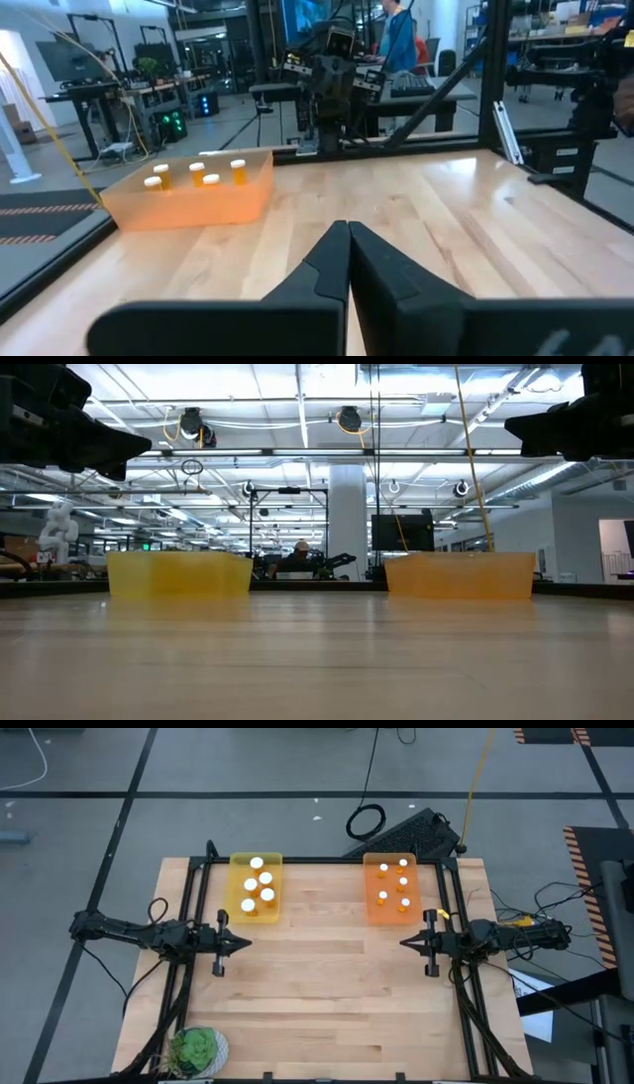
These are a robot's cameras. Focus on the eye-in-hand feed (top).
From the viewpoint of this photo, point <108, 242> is 48.6 centimetres away.
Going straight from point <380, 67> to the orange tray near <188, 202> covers 39.3 centimetres.
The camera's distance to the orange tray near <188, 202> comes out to 49.0 centimetres.
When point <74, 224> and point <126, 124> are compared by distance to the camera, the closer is point <74, 224>.
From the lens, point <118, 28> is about 394.8 centimetres away.
